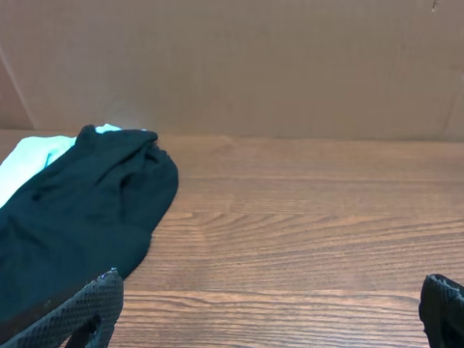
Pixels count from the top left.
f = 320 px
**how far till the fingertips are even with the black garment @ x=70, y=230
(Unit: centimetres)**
19.4 centimetres.

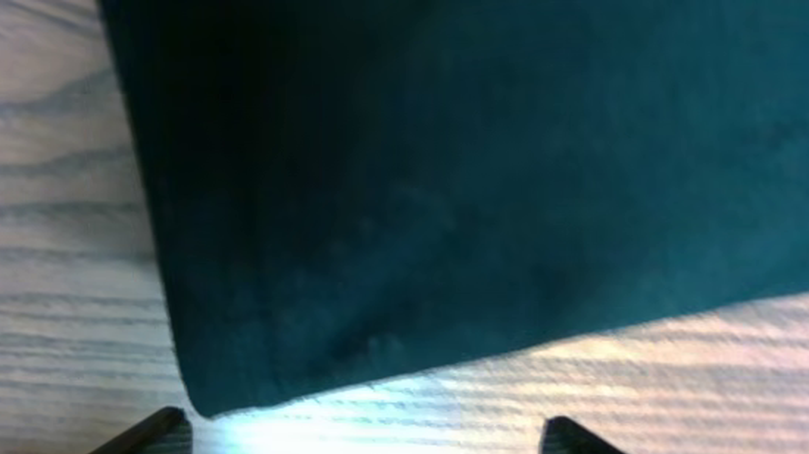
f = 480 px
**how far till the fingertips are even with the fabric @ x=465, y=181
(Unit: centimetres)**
3.3 centimetres.

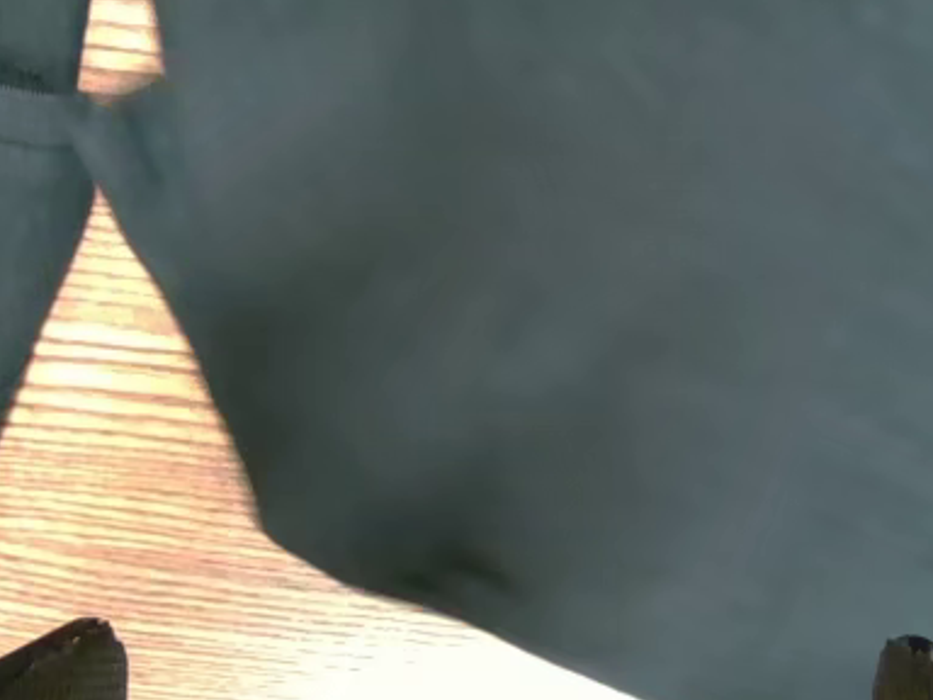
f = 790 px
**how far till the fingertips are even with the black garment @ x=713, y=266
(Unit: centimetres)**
15.6 centimetres.

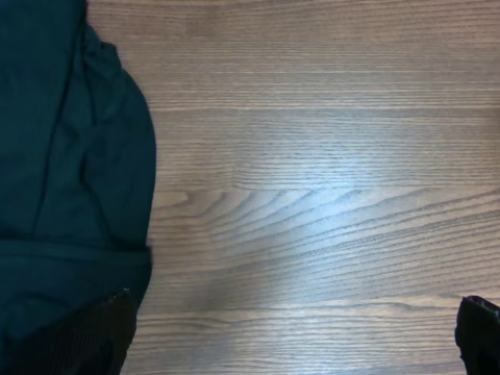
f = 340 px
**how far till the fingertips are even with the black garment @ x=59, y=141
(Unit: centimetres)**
22.9 centimetres.

